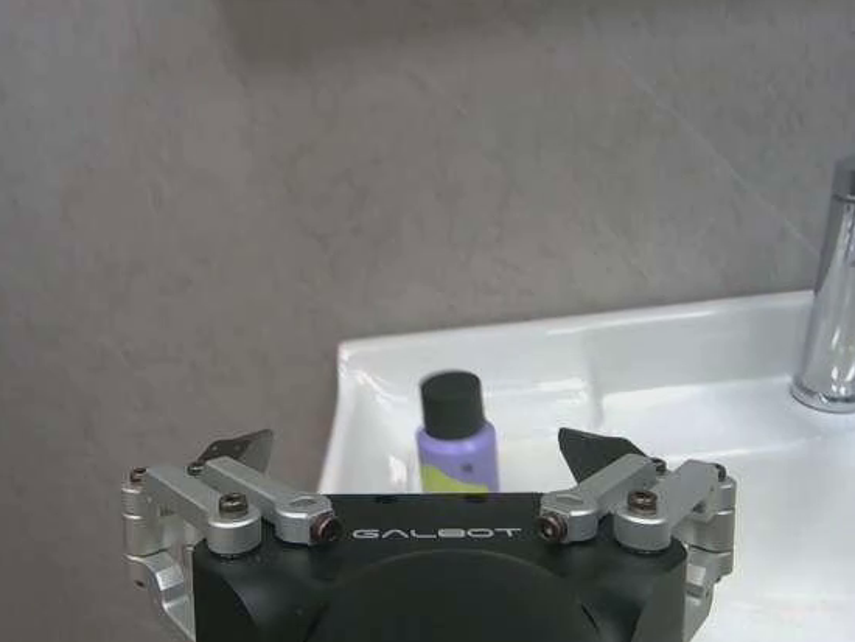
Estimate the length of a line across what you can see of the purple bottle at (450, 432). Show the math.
True size ≈ 4.0 cm
Opposite edges: (416, 435), (492, 430)
Size in the image = √((492 - 416)² + (435 - 430)²) = 76 px
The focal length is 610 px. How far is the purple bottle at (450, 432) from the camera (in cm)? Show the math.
Depth = focal length × true size / size in the image = 610 × 4.0 / 76 = 32.1 cm
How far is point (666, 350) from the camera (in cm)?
52.3
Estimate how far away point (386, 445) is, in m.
0.498
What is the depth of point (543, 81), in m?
0.483
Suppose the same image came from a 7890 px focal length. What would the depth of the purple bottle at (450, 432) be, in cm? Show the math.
Depth = focal length × true size / size in the image = 7890 × 4.0 / 76 = 415.3 cm
